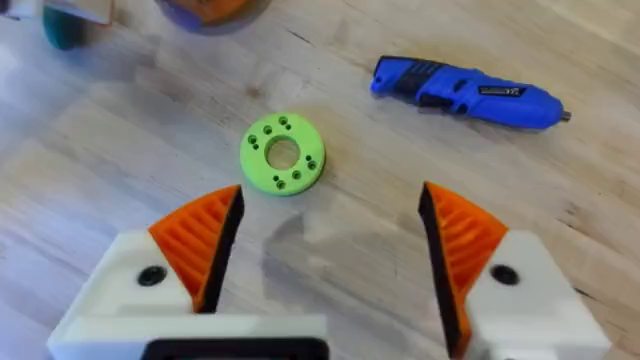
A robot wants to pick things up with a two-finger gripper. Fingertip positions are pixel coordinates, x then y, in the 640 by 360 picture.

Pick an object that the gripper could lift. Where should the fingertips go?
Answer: [[282, 156], [328, 135]]

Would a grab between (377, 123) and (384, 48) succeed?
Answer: No

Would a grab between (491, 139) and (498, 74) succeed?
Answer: Yes

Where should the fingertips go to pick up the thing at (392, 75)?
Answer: [[455, 134], [463, 58]]

